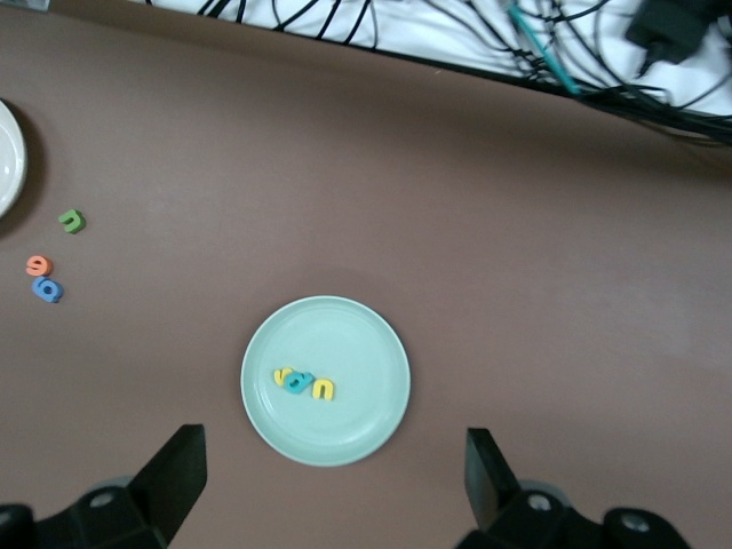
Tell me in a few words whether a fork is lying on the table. No, there's no fork.
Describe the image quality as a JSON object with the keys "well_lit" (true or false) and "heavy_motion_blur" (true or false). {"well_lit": true, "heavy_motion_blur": false}
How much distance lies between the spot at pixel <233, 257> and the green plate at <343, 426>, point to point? ~25 cm
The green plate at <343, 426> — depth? ~54 cm
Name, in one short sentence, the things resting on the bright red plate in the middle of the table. The plate in the middle is pale mint green, not red, and it holds small yellow and teal letter-shaped pieces.
